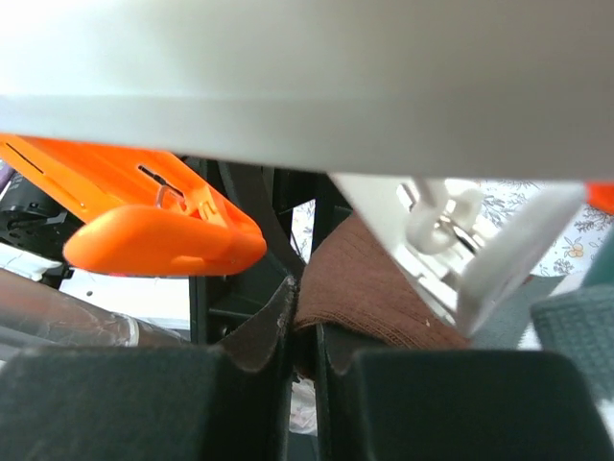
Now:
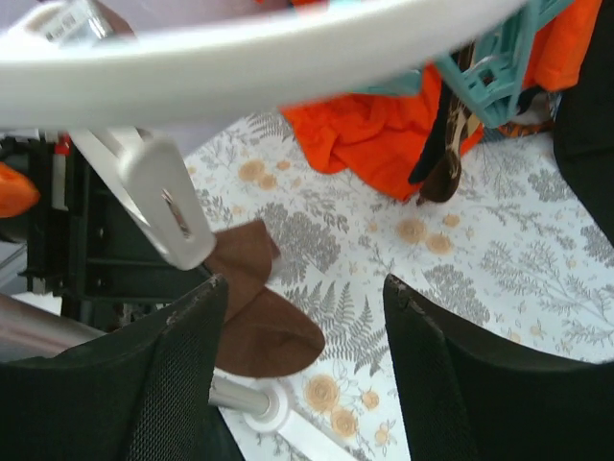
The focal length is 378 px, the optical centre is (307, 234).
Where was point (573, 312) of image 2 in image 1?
out of view
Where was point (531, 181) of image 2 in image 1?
out of view
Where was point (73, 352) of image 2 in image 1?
on the gripper
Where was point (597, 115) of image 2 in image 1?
out of view
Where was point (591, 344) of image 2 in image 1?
out of view
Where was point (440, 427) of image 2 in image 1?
on the gripper
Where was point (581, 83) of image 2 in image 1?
out of view
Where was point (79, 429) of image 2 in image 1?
on the gripper
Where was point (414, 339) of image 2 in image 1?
on the gripper
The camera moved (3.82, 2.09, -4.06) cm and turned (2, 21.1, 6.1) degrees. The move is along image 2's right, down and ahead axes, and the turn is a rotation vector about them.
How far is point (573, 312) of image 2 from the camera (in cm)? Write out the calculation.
In image 1: out of view, so can't triangulate
Depth by eye ≈ 41.9 cm
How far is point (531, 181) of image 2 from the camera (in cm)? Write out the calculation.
In image 1: out of view, so can't triangulate
Depth by eye ≈ 50.3 cm
